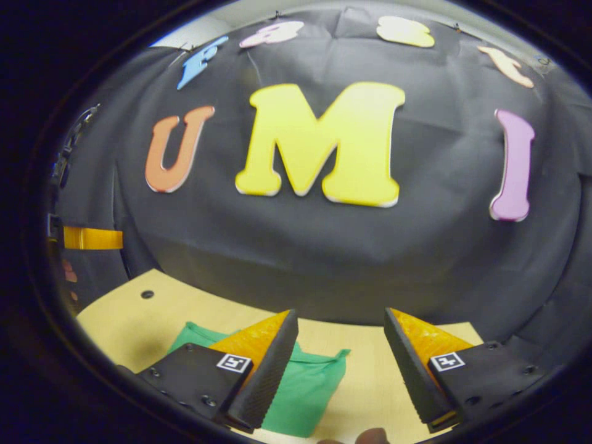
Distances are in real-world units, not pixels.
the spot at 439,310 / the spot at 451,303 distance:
3.6 centimeters
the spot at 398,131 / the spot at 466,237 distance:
28.4 centimeters
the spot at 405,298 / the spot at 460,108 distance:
52.3 centimeters
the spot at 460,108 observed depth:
25.3 centimeters
